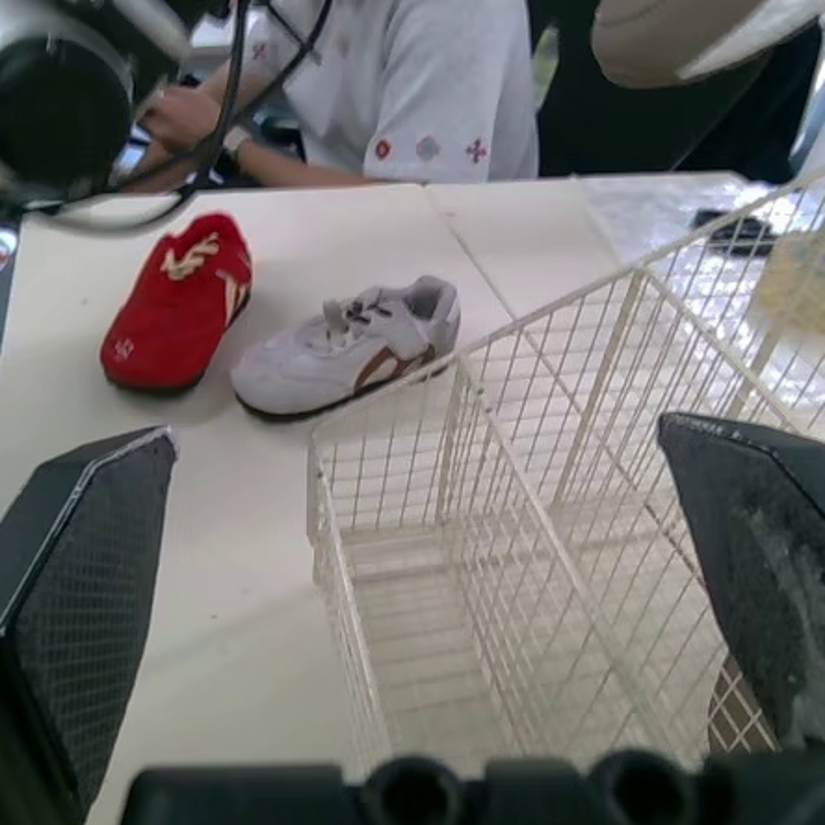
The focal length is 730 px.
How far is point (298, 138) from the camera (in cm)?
102.8
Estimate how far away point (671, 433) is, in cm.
10.1
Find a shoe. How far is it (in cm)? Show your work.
Location: (368, 340)
Opposite edges: (236, 393), (456, 303)
Size in the image = sqrt((456 - 236)^2 + (393 - 303)^2) = 238 px
Real size: about 16.0 cm
Distance from the camera = focal length * real size / size in the image = 730 * 16.0 / 238 = 49.1 cm
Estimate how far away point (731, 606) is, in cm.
8.1
